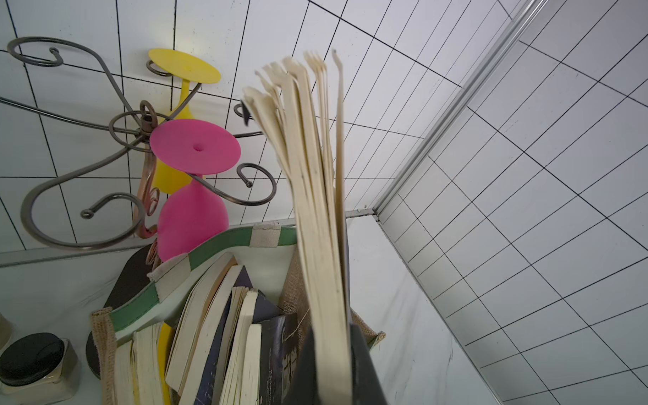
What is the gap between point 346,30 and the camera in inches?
15.25

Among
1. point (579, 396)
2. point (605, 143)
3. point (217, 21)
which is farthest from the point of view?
point (579, 396)

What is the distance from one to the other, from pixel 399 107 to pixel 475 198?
0.32 meters

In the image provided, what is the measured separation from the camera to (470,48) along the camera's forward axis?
21.57 inches

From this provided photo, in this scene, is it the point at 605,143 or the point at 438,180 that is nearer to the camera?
the point at 605,143

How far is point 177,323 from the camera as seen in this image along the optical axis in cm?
27.5

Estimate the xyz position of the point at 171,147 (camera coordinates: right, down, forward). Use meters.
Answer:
(-0.135, -0.046, 0.216)

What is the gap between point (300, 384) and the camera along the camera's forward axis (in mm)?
65

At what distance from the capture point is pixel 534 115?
53.4 centimetres

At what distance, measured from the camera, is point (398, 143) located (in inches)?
26.79

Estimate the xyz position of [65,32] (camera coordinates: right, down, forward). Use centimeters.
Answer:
(-27.0, -16.6, 25.8)

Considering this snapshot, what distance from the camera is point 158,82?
0.32 metres

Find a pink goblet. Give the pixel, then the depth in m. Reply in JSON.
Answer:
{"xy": [192, 192], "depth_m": 0.263}

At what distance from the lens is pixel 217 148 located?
9.33 inches

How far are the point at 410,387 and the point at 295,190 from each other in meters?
0.61

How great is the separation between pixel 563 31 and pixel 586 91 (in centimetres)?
13.4

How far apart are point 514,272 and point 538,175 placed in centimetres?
22.8

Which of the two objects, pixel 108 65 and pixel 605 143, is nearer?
pixel 108 65

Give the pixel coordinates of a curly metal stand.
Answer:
(71,178)
